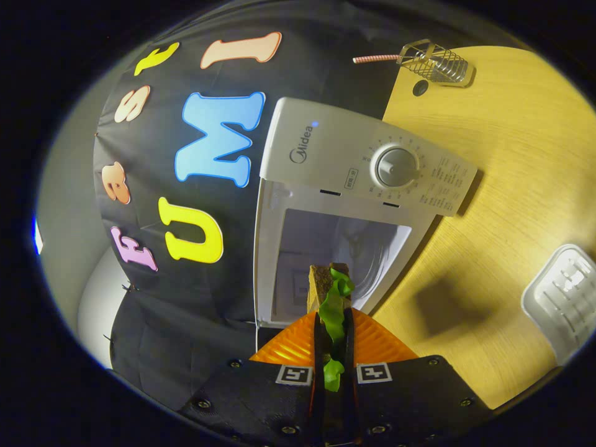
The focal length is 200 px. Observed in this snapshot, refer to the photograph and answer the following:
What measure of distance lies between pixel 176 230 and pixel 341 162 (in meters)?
0.851

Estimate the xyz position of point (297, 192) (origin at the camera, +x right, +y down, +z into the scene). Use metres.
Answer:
(-0.001, -0.037, 0.206)

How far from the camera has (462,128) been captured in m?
0.201

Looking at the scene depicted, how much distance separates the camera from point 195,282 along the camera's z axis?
0.918 meters

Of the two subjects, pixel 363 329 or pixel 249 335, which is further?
pixel 249 335

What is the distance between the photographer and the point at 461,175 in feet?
0.542

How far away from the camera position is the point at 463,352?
5.45 inches

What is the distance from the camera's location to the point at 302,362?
7.3 centimetres

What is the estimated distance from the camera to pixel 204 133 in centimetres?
58.0

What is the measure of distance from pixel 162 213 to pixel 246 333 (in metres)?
0.827

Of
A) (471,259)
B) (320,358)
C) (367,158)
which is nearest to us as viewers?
(320,358)

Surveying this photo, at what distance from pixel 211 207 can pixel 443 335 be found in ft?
2.607

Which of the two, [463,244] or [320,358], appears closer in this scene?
[320,358]

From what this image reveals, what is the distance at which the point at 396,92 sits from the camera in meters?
0.403

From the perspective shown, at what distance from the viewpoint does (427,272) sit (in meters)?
0.258

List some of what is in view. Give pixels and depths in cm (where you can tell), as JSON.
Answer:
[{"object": "wooden bench", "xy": [528, 161]}, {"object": "microwave", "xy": [360, 180], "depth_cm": 17.1}, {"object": "white tray", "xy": [568, 301]}, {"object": "sandwich", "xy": [329, 298]}]

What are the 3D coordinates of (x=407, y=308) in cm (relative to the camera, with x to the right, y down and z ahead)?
(18.2, 16.8, 28.3)

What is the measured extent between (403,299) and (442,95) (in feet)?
1.495
